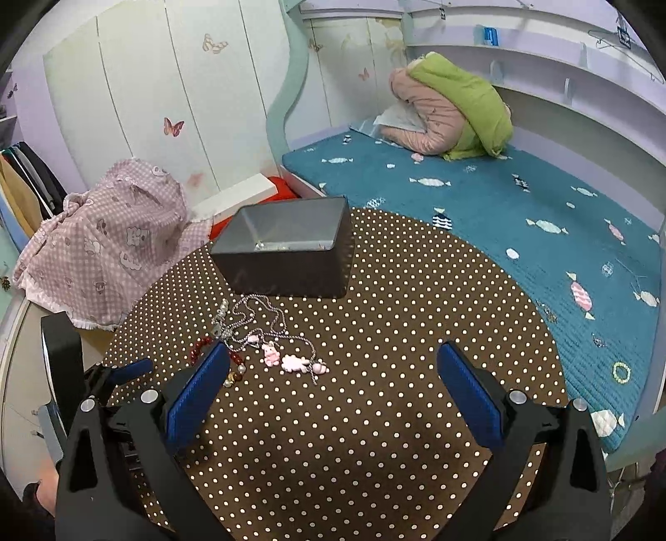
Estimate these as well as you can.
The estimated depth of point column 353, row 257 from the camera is 0.31 meters.
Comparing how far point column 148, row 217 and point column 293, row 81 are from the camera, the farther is point column 293, row 81.
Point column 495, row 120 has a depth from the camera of 0.89 meters.
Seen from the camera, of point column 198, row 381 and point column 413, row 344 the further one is point column 413, row 344.
